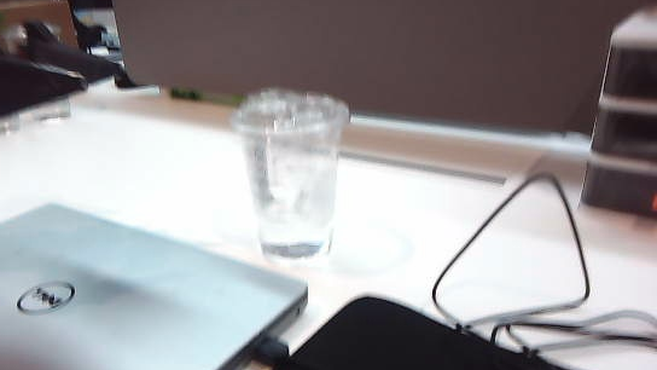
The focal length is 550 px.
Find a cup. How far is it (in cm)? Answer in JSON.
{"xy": [294, 177], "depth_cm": 42.1}
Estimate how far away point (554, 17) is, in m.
0.593
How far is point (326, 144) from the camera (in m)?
0.414
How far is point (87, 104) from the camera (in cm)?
102.5
